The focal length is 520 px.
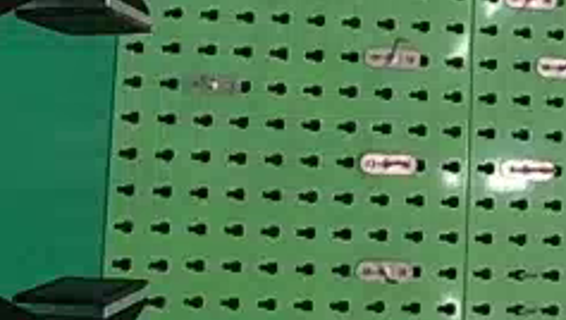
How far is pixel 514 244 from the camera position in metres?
0.714

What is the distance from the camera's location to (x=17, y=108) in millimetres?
786

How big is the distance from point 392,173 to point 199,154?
28.2cm

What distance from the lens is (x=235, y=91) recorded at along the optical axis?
76.6 cm

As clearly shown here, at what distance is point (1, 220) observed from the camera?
2.572ft

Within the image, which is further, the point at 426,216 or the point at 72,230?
the point at 72,230

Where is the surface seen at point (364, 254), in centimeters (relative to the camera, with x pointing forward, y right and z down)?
(73.8, 11.9, 13.6)

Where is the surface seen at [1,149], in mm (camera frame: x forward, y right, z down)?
(787, -385, -15)

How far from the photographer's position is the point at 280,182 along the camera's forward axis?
754 millimetres

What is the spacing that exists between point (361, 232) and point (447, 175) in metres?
0.151

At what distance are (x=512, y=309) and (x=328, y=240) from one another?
11.67 inches

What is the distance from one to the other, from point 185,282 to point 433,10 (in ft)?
1.755

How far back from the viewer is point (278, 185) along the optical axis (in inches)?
29.71

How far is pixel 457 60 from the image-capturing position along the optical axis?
0.741 meters

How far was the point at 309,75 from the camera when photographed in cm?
75.5

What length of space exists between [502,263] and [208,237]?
428 mm

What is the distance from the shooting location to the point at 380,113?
0.742m

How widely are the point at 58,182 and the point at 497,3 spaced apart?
685 mm

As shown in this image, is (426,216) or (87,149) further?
(87,149)

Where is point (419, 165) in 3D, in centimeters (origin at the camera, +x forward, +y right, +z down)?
(75.8, 20.7, 0.9)
